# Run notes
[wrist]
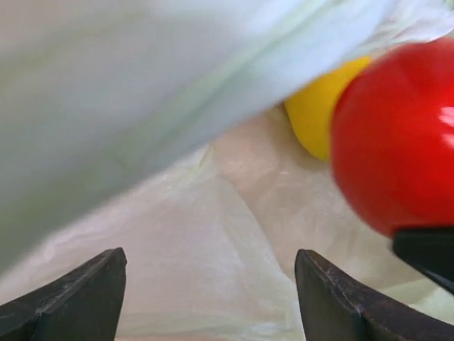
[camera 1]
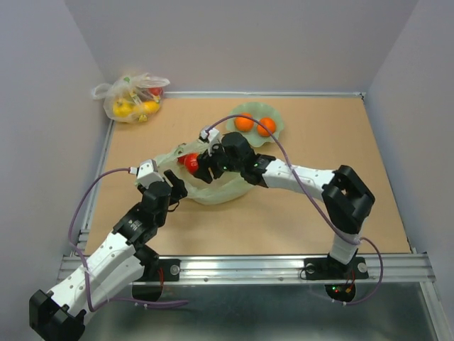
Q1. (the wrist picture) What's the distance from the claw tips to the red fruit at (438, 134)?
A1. 86 mm

